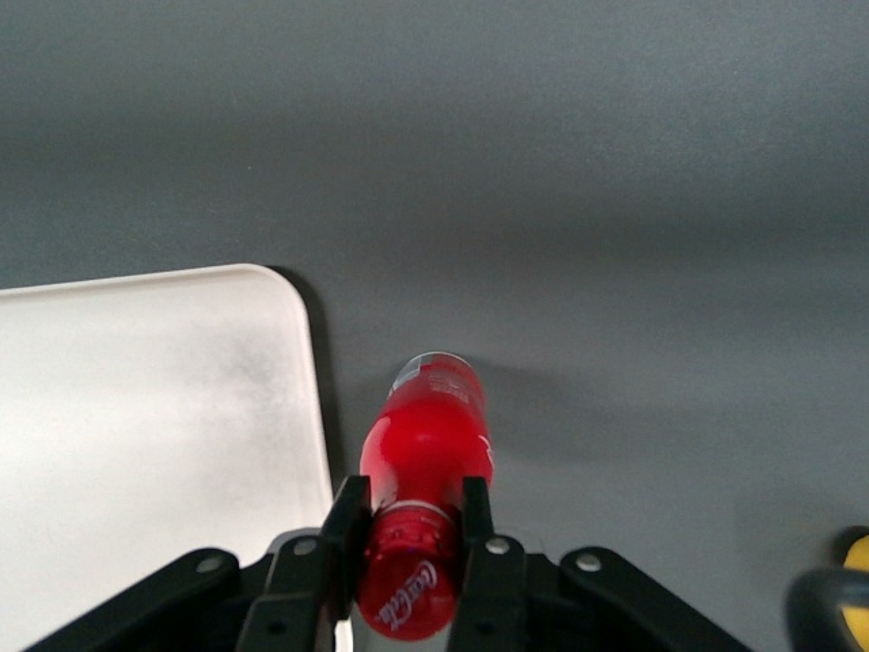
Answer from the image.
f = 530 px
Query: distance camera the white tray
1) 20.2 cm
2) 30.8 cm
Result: 2
